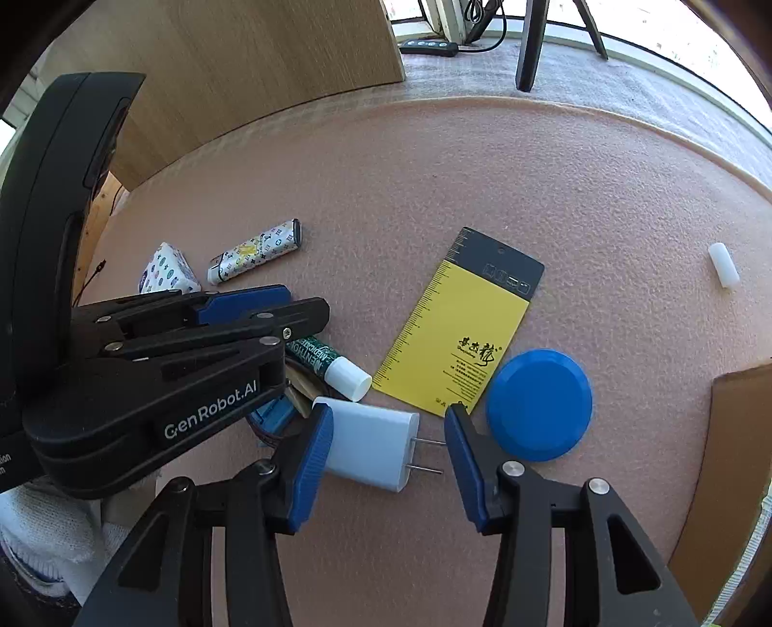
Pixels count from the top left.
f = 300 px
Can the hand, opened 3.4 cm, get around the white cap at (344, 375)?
Yes
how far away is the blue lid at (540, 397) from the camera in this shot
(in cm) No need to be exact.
The blue lid at (540, 397) sits about 11 cm away.
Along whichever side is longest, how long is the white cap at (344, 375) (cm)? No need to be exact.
I'd say 2 cm.
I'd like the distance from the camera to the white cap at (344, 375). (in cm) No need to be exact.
13 cm from the camera.
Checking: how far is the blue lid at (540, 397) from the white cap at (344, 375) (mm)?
About 86 mm.
